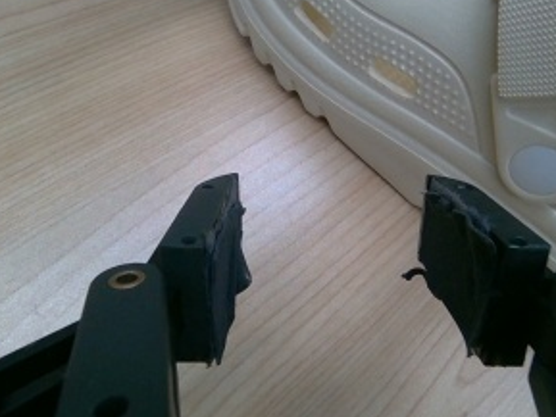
**What distance separates pixel (541, 110) from the camera? No need to be exact.**
110mm

**Out of pixel (316, 45) and pixel (480, 31), which is closer in?**
pixel (480, 31)

**Quick one: pixel (6, 41) or pixel (499, 198), which is farther out from the camera?**
pixel (6, 41)

**Need depth of pixel (152, 195) from the camera. No need to be exact.**
152mm

**Estimate, in the real 3D scene, the distance from pixel (316, 45) to pixel (480, 31). No need to be exact.**
57mm

**How far does the camera sit from pixel (464, 81)? No need to be exact.**
125mm

